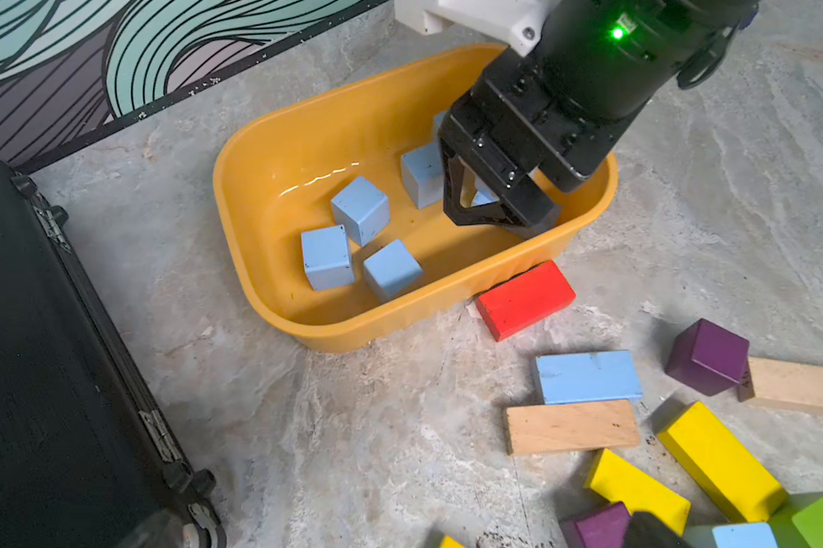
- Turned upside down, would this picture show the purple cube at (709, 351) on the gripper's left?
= yes
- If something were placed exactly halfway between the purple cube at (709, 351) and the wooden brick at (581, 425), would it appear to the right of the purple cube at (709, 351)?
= no
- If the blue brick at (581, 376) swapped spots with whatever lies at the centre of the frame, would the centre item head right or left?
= right
